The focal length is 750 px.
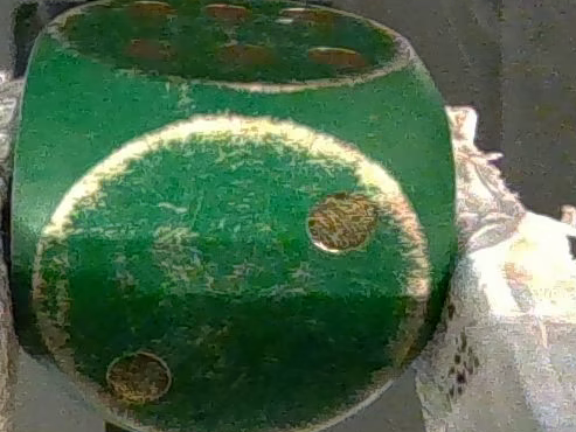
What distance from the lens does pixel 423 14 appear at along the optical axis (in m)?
0.15

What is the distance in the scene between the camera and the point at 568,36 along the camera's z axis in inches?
6.42

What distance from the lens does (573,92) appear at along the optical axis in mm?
169

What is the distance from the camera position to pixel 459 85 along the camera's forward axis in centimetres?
16.5
